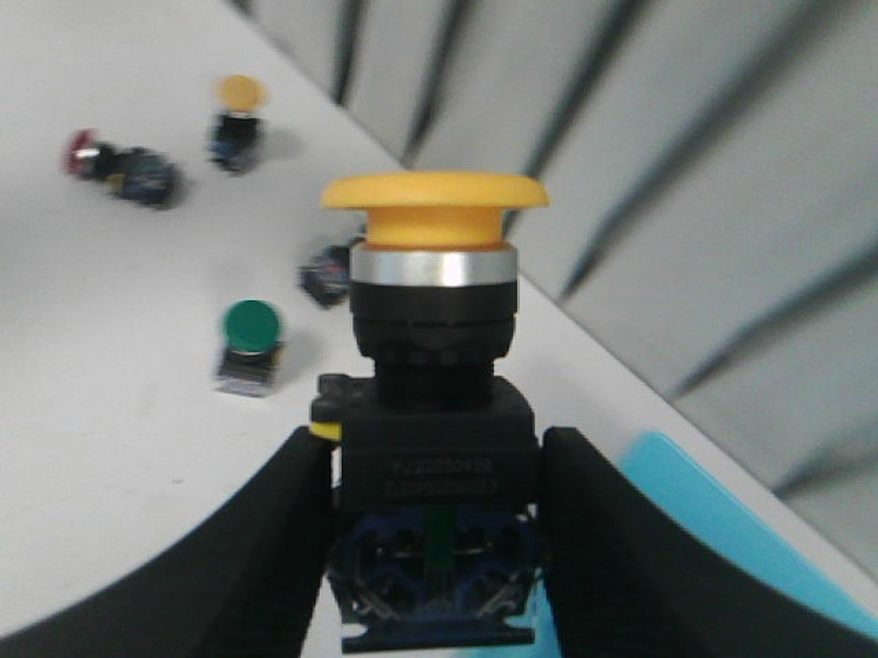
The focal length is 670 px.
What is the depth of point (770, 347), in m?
0.476
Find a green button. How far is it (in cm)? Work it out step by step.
Location: (251, 322)
Edges: (224, 326), (279, 326)
Size in the image = 279 − 224 = 55 px
Actual size ≈ 3.4 cm
Distance = focal length × actual size / size in the image = 670 × 3.4 / 55 = 41.4 cm
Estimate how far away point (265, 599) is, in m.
0.073
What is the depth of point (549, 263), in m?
0.584
